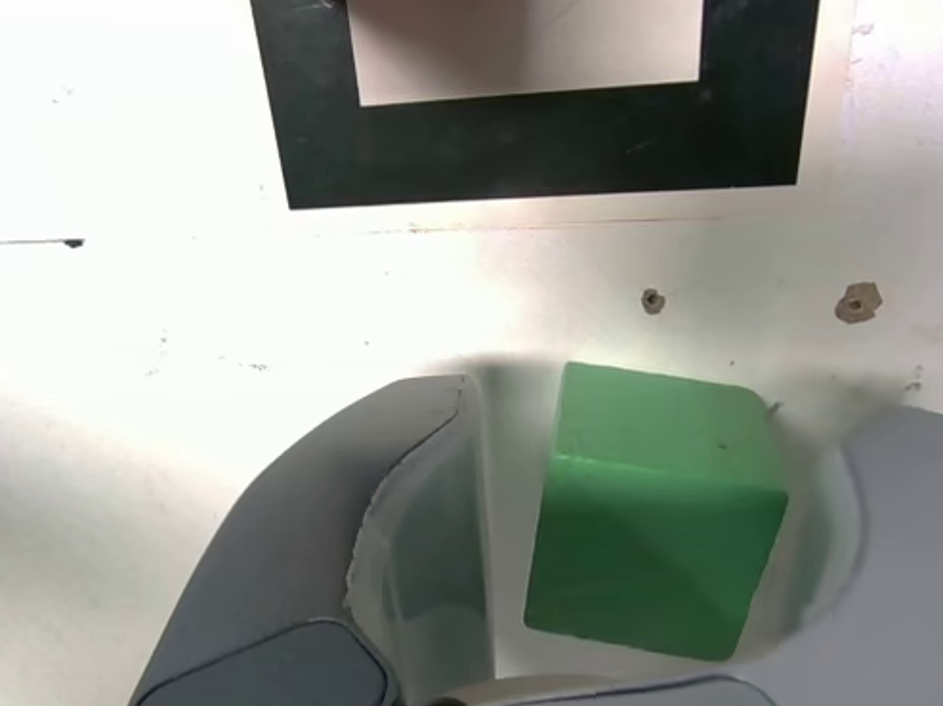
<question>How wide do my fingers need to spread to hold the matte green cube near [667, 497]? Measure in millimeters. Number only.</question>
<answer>38</answer>
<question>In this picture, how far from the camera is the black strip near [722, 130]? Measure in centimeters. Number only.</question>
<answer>13.2</answer>
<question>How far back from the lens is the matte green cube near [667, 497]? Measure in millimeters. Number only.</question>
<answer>120</answer>
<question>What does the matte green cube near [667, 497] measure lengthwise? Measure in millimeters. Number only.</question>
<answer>54</answer>
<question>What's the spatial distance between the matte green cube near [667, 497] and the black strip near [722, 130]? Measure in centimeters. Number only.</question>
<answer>6.7</answer>
